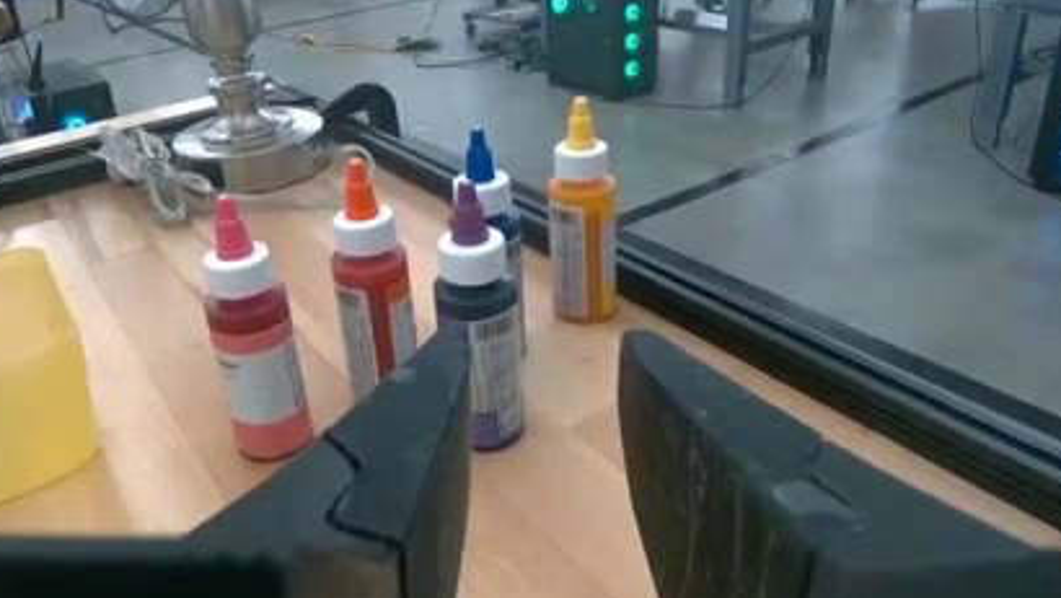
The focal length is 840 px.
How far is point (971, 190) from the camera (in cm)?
293.2
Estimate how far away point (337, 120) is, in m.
0.760
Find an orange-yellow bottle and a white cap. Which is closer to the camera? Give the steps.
Orange-yellow bottle: pixel (580, 185), depth ≈ 42.7 cm
White cap: pixel (236, 278), depth ≈ 33.4 cm
Comparison: 33.4 < 42.7
Answer: white cap
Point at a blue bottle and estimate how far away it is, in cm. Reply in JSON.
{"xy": [477, 156], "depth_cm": 39.8}
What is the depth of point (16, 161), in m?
0.742
